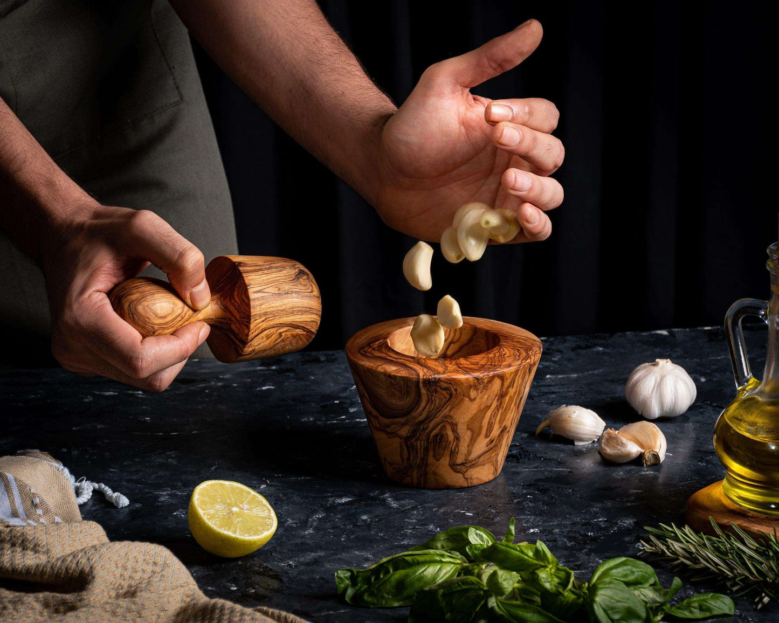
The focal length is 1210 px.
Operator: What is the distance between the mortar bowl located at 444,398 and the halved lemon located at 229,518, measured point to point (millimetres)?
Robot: I'd say 169 millimetres.
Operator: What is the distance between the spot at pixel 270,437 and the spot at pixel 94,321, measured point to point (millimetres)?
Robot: I'd say 176 millimetres.
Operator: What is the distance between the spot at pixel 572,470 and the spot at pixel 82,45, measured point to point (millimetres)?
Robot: I'd say 666 millimetres.
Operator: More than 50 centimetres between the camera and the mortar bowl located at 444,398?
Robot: Yep.
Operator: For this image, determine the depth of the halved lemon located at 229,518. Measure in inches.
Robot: Roughly 31.2 inches from the viewpoint.
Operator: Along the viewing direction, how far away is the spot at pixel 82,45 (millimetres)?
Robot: It's roughly 1214 millimetres from the lens.
